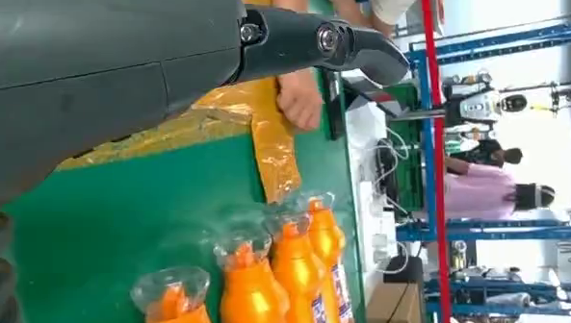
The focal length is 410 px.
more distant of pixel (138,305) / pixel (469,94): pixel (469,94)
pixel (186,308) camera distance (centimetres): 32.8
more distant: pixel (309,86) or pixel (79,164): pixel (309,86)
